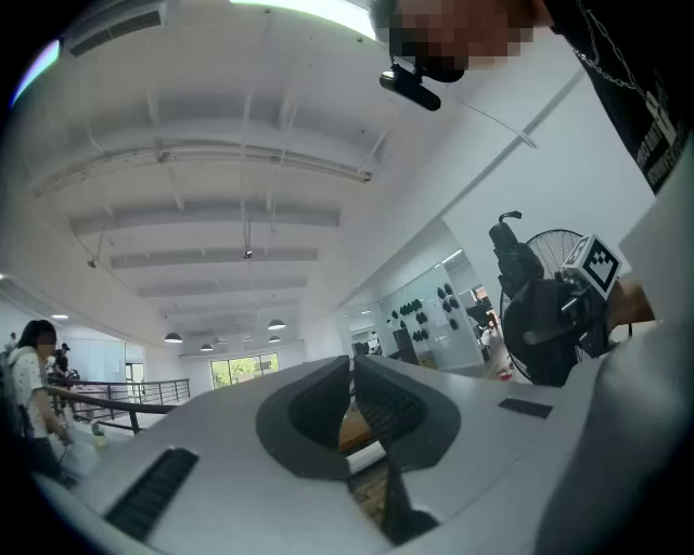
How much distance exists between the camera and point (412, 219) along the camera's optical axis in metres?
1.705

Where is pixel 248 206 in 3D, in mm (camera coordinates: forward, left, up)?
(2341, 1650, 1174)

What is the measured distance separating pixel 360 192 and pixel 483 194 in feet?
6.067

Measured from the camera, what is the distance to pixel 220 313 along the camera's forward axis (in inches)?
194.09

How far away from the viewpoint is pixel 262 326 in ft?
21.738

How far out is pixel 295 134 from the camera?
1430 millimetres

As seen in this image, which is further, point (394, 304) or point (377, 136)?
point (394, 304)

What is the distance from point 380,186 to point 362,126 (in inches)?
32.50

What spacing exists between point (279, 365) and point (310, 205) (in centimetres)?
678.2

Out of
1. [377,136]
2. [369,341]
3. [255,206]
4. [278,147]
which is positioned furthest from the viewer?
[369,341]

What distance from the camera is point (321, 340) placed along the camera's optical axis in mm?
5203

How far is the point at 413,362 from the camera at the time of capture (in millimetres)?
1887

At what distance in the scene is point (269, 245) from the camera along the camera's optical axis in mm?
3417

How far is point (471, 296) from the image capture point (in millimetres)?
5826

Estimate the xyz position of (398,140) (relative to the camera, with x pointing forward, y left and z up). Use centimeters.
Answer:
(166.1, -62.6, 173.0)

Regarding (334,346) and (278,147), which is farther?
(334,346)

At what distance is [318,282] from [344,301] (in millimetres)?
1315

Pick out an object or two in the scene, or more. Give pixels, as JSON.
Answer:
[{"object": "umbrella", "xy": [534, 315]}]
